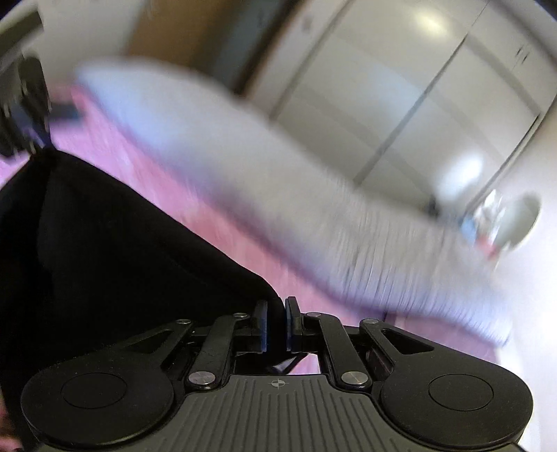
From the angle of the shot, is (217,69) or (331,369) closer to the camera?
(331,369)

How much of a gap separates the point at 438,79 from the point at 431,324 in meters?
1.792

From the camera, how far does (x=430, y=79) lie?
4.583 feet

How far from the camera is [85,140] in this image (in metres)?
0.562

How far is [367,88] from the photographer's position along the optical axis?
1.644m

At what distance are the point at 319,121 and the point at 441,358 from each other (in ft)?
6.959

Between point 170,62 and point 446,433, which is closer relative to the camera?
point 446,433

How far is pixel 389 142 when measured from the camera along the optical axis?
1760 mm

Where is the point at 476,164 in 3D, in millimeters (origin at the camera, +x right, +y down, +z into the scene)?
(1487, -597, 1508)

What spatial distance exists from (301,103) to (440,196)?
1.344m

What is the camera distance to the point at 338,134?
6.221 feet

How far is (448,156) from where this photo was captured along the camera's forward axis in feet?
5.231

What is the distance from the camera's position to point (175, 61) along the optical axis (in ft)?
6.206

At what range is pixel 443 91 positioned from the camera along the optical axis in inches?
54.79

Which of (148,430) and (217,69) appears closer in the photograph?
(148,430)

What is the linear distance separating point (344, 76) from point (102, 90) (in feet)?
5.604

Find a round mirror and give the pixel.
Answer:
(518,222)

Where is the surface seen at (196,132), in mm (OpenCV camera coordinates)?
(-256, -334, 708)
